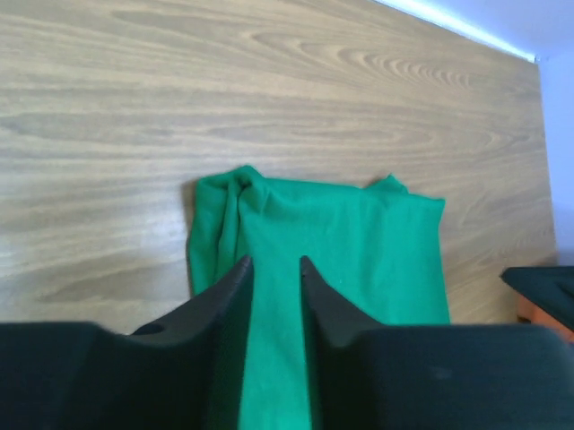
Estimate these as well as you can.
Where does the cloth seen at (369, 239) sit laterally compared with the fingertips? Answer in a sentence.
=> The side-to-side move that centers the gripper on the cloth is 79 millimetres right.
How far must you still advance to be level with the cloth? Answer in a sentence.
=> The fingertips would come level with the cloth after a forward move of 109 millimetres.
